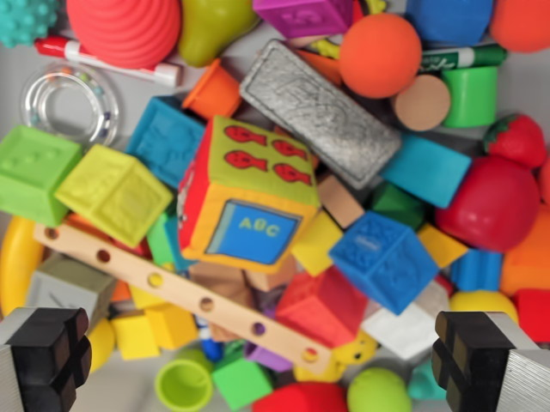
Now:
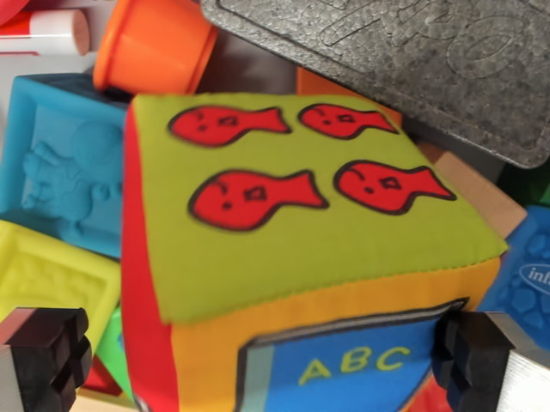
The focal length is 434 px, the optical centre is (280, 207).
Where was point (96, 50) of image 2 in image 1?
[182, 87]
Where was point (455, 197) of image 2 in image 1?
[311, 186]
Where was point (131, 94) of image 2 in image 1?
[197, 115]
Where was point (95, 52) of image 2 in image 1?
[181, 88]
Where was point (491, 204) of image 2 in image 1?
[347, 204]
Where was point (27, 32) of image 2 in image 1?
[153, 71]
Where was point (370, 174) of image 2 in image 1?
[287, 169]
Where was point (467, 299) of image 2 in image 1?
[303, 217]
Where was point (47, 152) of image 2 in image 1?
[155, 131]
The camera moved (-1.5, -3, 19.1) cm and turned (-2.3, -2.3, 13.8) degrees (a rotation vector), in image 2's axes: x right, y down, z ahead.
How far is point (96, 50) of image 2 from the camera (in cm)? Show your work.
In image 1: (182, 87)
Lens distortion: small
With the camera's turn undone = (182, 87) rotated by (2.3, 2.3, -13.8) degrees = (171, 94)
Disparity in x = 171 - 96 = 75 px
Pixels from centre = 171 - 280 = -109 px
Depth = (focal length * move right - pixels from centre * move ahead) / disparity = (434 * (-1.5) - (-109) * 19.1) / 75 = (-651 - (-2081.9)) / 75 = 1430.9 / 75 = 19.1 cm
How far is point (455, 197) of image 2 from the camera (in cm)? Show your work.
In image 1: (311, 186)
Lens distortion: small
With the camera's turn undone = (311, 186) rotated by (2.3, 2.3, -13.8) degrees = (320, 160)
Disparity in x = 320 - 455 = -135 px
Pixels from centre = 320 - 280 = 40 px
Depth = (focal length * move right - pixels from centre * move ahead) / disparity = (434 * (-1.5) - 40 * 19.1) / (-135) = (-651 - 764) / (-135) = -1415 / (-135) = 10.5 cm
